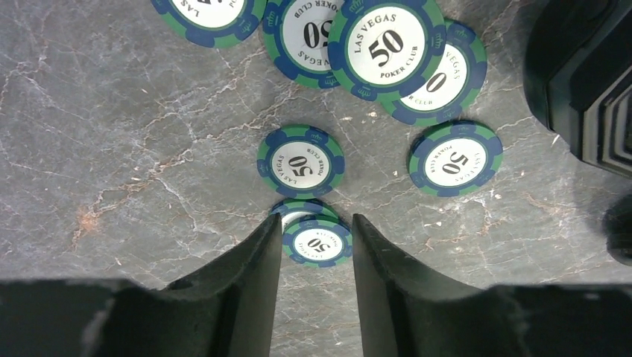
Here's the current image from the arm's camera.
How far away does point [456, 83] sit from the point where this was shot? around 11.9 centimetres
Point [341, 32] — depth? around 10.7 centimetres
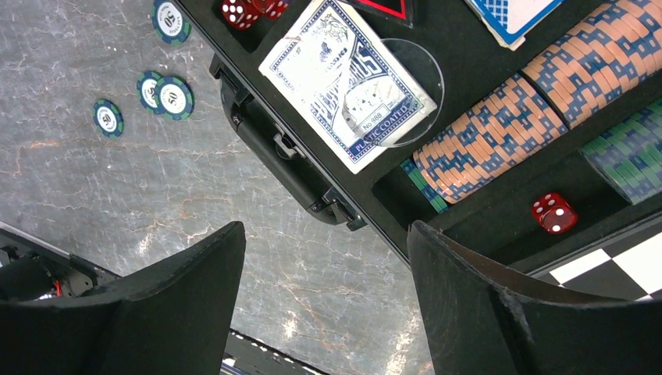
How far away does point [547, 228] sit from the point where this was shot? around 19.9 centimetres
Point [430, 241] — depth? around 11.7 centimetres
